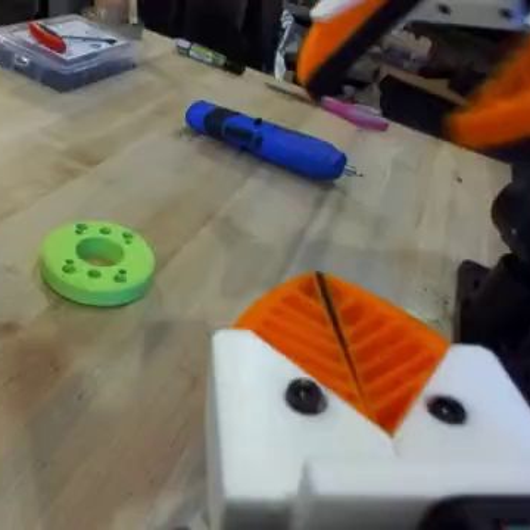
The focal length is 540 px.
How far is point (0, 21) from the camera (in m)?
2.39
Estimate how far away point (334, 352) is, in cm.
12.8
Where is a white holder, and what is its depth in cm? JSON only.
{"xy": [367, 440], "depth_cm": 10.1}
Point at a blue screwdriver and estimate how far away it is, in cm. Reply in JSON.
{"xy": [265, 143], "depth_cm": 64.9}
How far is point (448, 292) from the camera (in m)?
0.53
